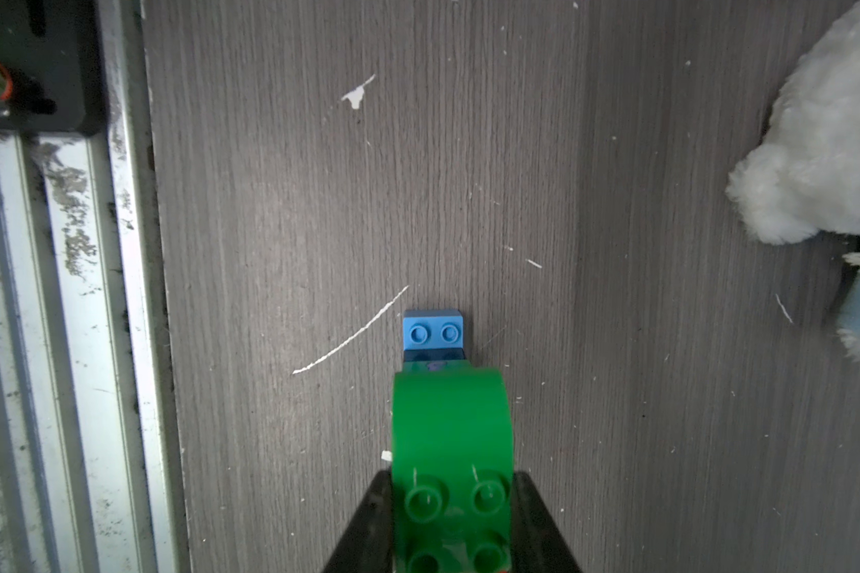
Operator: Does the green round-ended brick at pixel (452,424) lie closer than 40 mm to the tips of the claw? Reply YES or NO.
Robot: YES.
